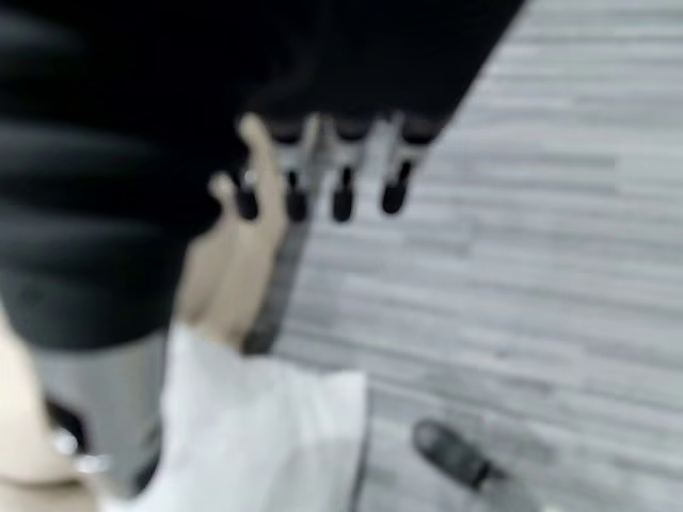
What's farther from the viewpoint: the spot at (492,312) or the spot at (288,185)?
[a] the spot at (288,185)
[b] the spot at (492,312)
[b]
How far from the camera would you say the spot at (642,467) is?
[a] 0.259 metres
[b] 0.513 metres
[b]
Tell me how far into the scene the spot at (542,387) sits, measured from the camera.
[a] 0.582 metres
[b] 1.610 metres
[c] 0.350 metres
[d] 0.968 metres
[a]
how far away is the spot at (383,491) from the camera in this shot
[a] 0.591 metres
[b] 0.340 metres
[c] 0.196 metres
[a]
